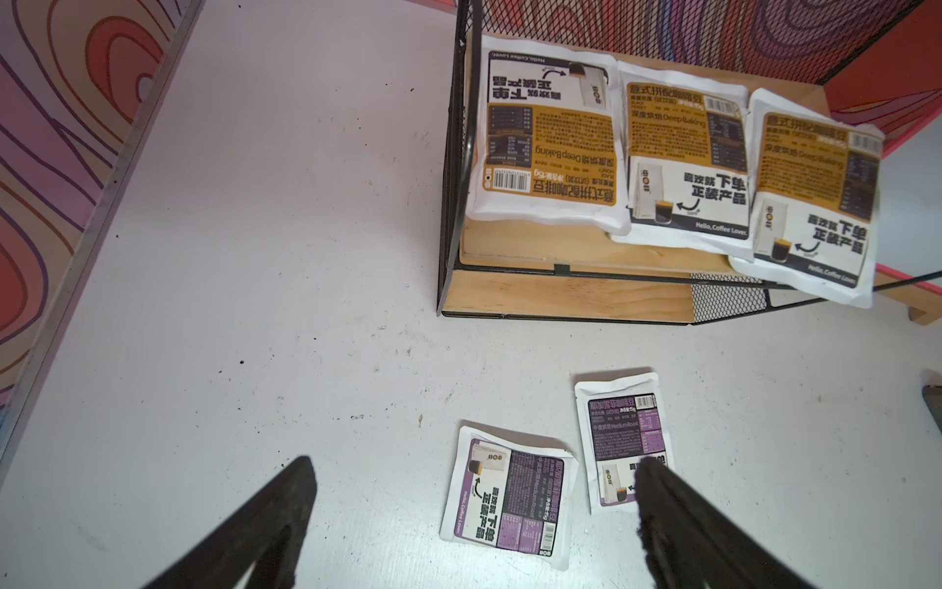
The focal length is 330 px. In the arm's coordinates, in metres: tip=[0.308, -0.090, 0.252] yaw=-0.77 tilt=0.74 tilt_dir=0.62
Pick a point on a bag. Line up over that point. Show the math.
Bag: at (547, 174)
Where the gripper would land: (433, 411)
Offset right in the picture ≈ 0.054 m
Offset up in the picture ≈ 0.133 m
Picture right, in the arm's axes = (cos(yaw), sin(yaw)) = (cos(-0.77), sin(-0.77)) = (0.718, -0.696)
Picture up, in the arm's axes = (-sin(yaw), cos(yaw)) = (0.696, 0.718)
Move = offset right × picture right + offset up × picture up = 0.054 × (0.718, -0.696) + 0.133 × (0.696, 0.718) = (0.131, 0.058) m
Target = tip + move = (0.308, -0.090) + (0.131, 0.058) = (0.439, -0.032) m
Length of the move = √(0.131² + 0.058²) = 0.143 m
Lined up before moving (within 0.02 m)? 0.143 ≥ 0.02, so no
